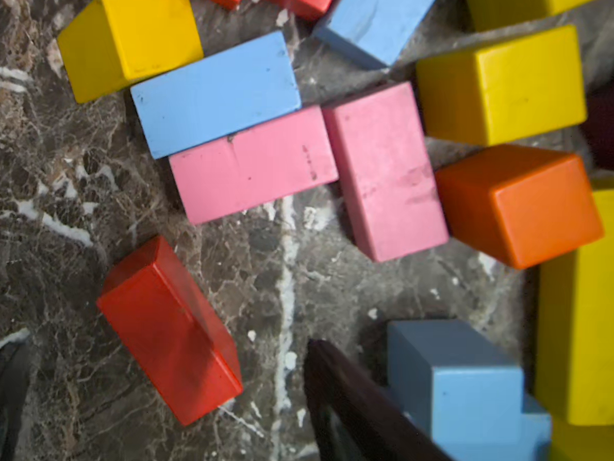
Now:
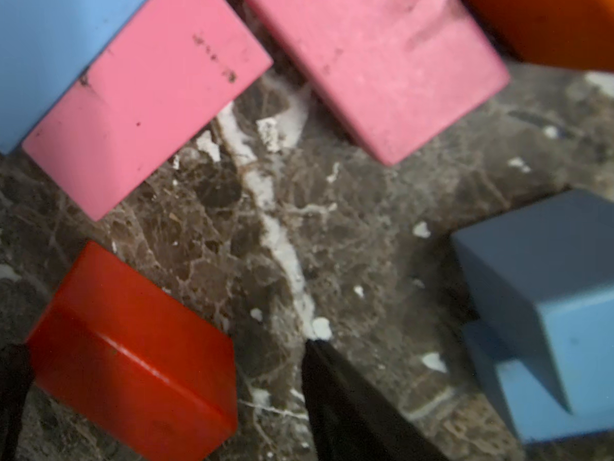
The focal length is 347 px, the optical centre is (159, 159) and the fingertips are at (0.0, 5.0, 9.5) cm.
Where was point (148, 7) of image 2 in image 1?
[286, 119]
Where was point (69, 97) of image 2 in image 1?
[215, 144]
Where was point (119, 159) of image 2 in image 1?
[227, 193]
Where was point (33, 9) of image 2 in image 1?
[220, 87]
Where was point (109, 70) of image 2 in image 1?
[247, 141]
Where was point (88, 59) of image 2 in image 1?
[238, 128]
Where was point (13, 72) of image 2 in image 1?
[188, 114]
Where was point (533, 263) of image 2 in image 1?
[433, 347]
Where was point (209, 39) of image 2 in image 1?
[310, 151]
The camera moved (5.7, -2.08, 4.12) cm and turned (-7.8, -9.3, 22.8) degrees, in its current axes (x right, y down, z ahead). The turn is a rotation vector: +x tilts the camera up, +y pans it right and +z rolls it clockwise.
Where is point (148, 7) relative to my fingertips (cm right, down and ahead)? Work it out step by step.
Match in image 1: (286, 119)
Lens distortion: small
With the camera's turn undone = (286, 119) rotated by (7.8, 9.3, -22.8) degrees = (320, 3)
Shift in x = 320 - 148 = 172 px
Pixels from centre = 320 - 159 = 161 px
Depth = (focal length * move right - pixels from centre * move ahead) / shift = (347 * 5.7 - 161 * 4.12) / 172 = (1977.9 - 663.32) / 172 = 1314.58 / 172 = 7.6 cm
Right of the camera: about -0.2 cm
Down from the camera: about -3.1 cm
Offset = (right, down, depth) - fingertips = (-0.2, -3.1, 7.6) - (0.0, 5.0, 9.5) = (-0.2, -8.1, -1.9) cm
Between the fingers? no
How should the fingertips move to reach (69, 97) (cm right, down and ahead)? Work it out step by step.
Match in image 1: (215, 144)
Lens distortion: small
With the camera's turn undone = (215, 144) rotated by (7.8, 9.3, -22.8) degrees = (255, 62)
Shift in x = 255 - 69 = 186 px
Pixels from centre = 255 - 159 = 96 px
Depth = (focal length * move right - pixels from centre * move ahead) / shift = (347 * 5.7 - 96 * 4.12) / 186 = (1977.9 - 395.52) / 186 = 1582.38 / 186 = 8.5 cm
Right of the camera = (x - centre x) * depth / focal length = (69 - 159) * 8.5 / 347 = -2.2 cm
Down from the camera = (y - centre y) * depth / focal length = (97 - 159) * 8.5 / 347 = -1.5 cm
Offset = (right, down, depth) - fingertips = (-2.2, -1.5, 8.5) - (0.0, 5.0, 9.5) = (-2.2, -6.5, -1.0) cm
Between the fingers? no
